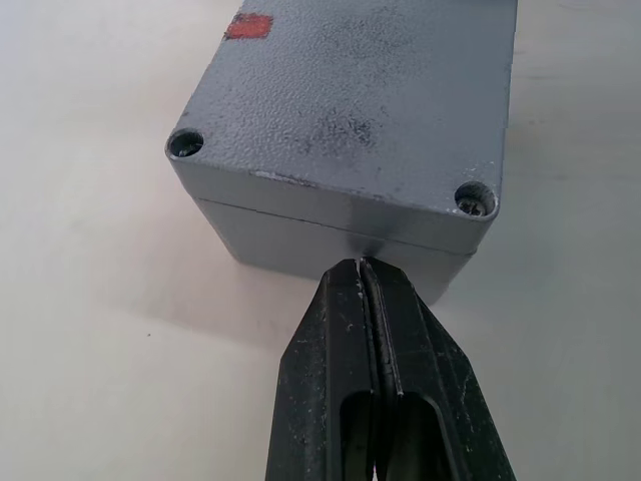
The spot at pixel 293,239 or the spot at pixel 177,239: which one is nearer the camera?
the spot at pixel 293,239
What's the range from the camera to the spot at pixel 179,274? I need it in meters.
about 0.118 meters
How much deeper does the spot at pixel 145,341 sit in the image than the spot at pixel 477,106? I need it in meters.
about 0.026 meters
